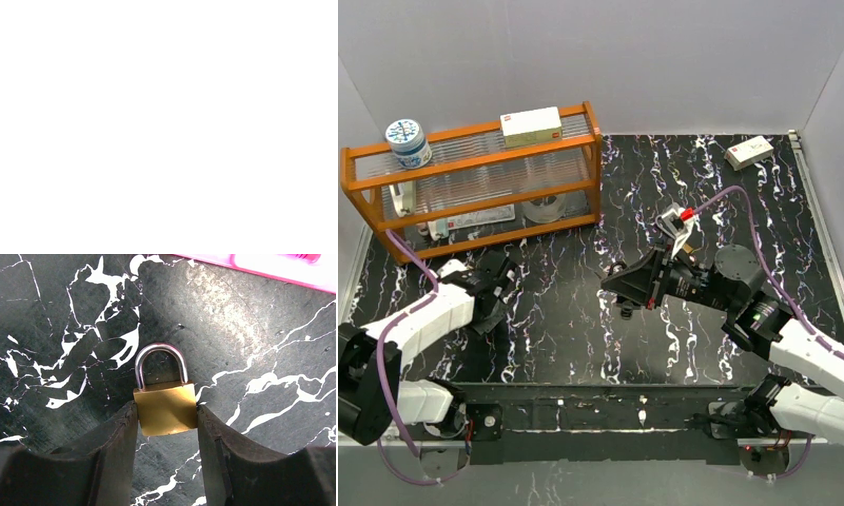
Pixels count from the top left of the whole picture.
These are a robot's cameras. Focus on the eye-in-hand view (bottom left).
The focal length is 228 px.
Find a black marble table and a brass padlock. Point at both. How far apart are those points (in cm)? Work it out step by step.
Black marble table: at (278, 343), depth ≈ 13.8 cm
Brass padlock: at (165, 406), depth ≈ 14.0 cm
Difference in the image plane ≈ 7.9 cm
Depth difference = 14.0 - 13.8 = 0.2 cm
Straight-line distance = √(difference in the image plane² + depth difference²) = √(7.9² + 0.2²) = 7.9 cm
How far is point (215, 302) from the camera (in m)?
0.127
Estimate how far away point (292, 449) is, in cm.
17.1
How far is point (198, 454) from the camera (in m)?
0.169
